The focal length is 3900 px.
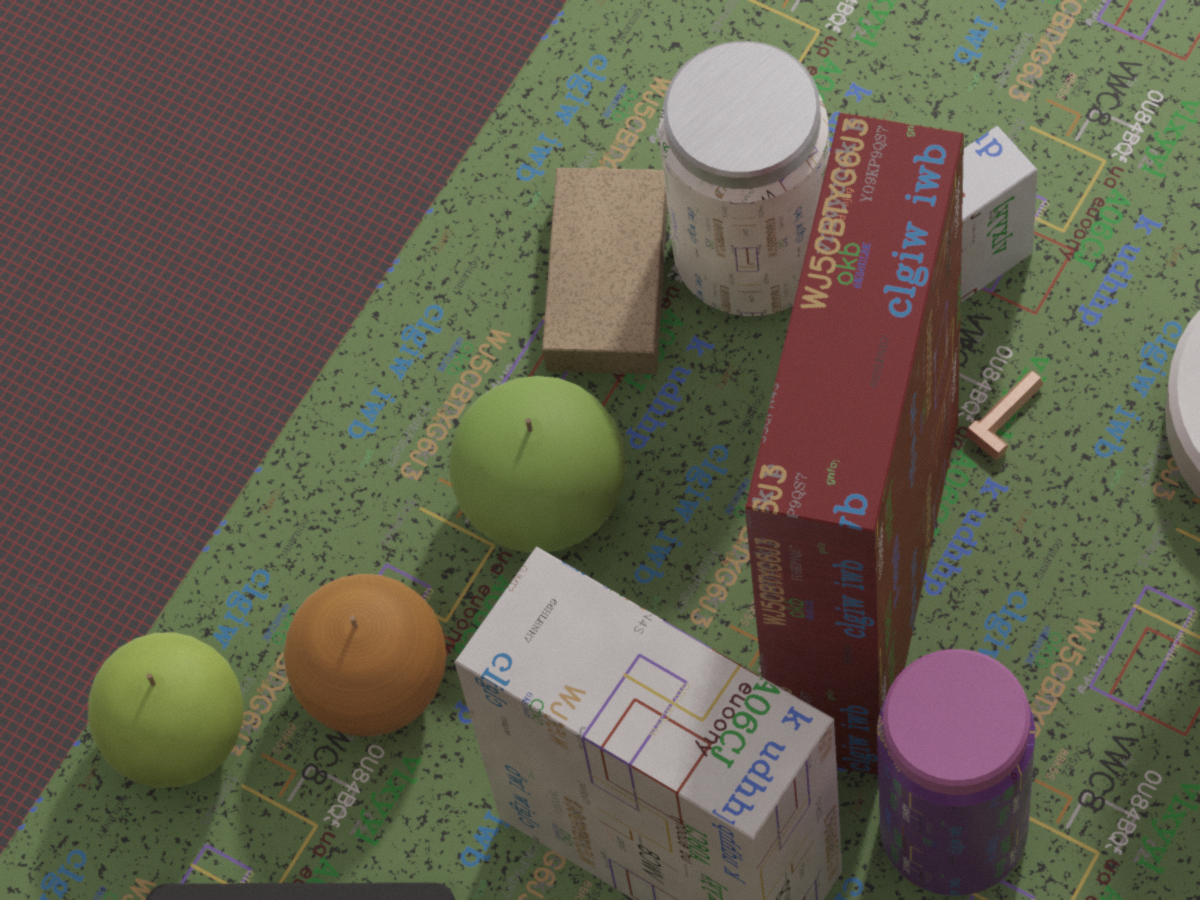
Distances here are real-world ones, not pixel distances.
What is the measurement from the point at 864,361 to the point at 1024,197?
0.300 meters

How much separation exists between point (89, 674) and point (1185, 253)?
46.63 inches

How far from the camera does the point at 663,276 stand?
76.11 inches

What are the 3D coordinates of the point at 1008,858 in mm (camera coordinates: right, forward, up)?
(185, 1761, -185)

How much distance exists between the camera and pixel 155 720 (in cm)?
178.4

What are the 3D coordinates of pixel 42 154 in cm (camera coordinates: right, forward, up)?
(-43.7, 305.4, 23.2)

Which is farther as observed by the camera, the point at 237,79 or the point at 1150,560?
the point at 237,79

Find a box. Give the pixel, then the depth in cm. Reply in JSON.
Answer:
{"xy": [648, 748], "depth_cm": 161.8}

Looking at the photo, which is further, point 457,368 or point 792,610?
point 457,368

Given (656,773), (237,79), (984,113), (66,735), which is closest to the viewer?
(656,773)

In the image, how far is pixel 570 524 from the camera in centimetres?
182.5

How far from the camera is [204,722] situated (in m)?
1.790

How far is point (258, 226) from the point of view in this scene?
9.881 feet

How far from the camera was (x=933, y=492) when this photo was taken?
1.815 metres

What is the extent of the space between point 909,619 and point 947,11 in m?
0.351

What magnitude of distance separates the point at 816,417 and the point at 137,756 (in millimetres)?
397

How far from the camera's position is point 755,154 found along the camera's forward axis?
1796 millimetres

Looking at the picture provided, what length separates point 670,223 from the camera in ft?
6.202
